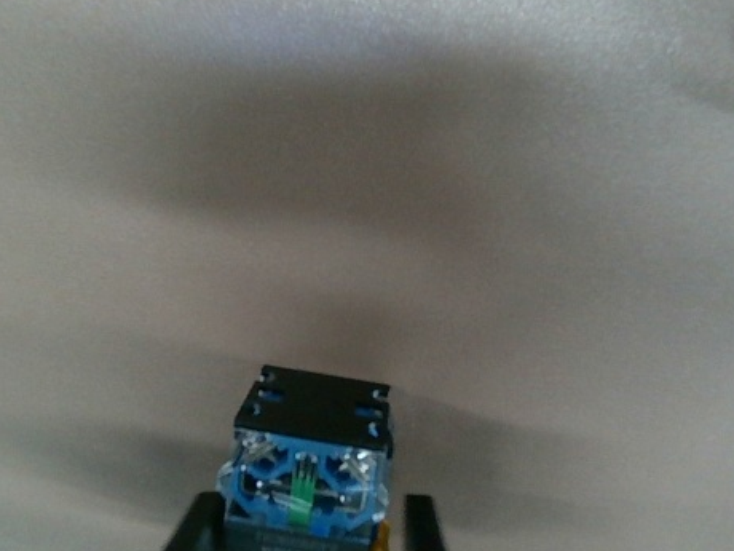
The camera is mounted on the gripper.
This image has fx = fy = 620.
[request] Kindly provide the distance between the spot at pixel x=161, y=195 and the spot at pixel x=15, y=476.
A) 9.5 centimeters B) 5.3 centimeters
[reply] A
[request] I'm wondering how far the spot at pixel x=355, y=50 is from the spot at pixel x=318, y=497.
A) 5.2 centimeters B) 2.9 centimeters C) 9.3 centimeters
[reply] C
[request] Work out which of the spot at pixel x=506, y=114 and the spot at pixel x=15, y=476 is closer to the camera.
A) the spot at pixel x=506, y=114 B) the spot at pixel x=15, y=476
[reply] A
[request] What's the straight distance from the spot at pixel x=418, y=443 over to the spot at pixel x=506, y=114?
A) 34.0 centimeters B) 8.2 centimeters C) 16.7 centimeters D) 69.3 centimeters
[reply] B
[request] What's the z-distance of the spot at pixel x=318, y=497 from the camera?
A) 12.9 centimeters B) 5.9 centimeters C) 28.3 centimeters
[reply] A
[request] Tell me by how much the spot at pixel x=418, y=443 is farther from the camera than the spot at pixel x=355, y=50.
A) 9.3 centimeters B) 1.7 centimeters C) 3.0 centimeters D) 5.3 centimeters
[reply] C
